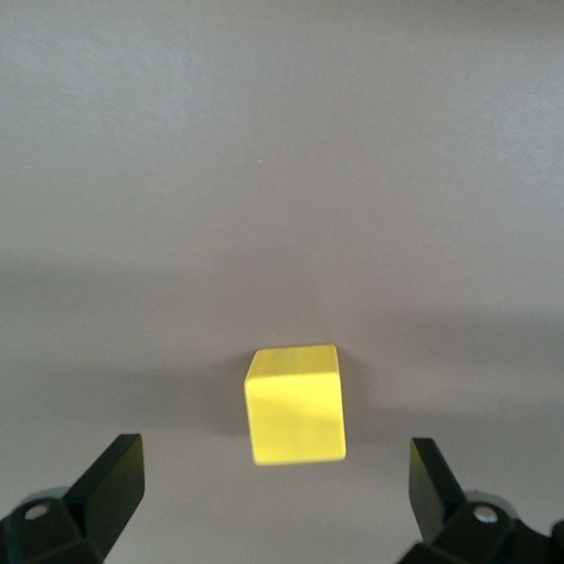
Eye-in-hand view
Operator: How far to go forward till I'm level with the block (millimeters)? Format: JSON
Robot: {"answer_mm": 76}
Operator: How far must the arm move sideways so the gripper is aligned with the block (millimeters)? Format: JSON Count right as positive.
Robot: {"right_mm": 4}
